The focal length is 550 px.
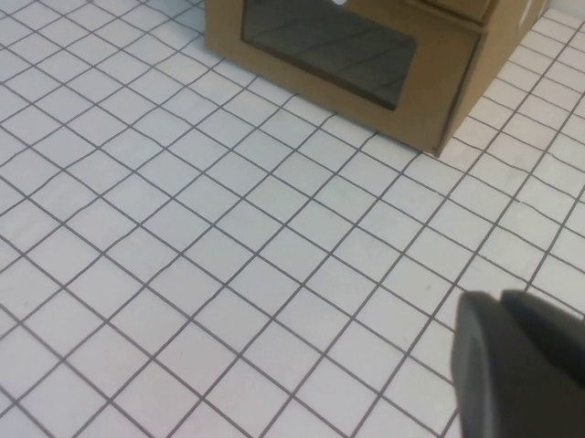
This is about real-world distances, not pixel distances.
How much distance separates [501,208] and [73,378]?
0.376 m

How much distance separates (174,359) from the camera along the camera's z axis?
394mm

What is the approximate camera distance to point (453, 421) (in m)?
0.378

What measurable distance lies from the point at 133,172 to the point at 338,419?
0.912ft

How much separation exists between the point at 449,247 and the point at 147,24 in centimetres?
41.9

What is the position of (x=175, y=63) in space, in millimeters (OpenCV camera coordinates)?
(-118, -173, 593)

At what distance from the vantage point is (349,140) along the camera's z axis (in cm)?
53.6

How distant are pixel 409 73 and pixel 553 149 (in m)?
0.179

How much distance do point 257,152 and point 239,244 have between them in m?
0.106

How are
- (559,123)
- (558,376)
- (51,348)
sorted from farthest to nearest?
1. (559,123)
2. (51,348)
3. (558,376)

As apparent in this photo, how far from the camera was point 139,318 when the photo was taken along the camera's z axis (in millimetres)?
412

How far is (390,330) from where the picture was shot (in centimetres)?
41.7

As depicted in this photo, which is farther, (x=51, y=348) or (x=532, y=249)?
(x=532, y=249)

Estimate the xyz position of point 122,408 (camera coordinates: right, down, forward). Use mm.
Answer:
(-108, 123, 372)

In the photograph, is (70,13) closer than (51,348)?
No

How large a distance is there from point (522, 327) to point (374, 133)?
18.47 inches

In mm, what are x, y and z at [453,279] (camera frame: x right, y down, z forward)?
(136, 44, 448)

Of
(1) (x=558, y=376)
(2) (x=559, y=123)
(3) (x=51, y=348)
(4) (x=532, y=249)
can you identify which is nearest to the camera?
(1) (x=558, y=376)

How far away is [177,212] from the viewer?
47.4 centimetres

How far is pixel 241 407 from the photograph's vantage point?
0.376 m

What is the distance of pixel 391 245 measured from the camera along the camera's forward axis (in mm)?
465

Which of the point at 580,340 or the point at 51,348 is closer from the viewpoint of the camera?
the point at 580,340

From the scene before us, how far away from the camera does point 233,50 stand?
58.0 centimetres
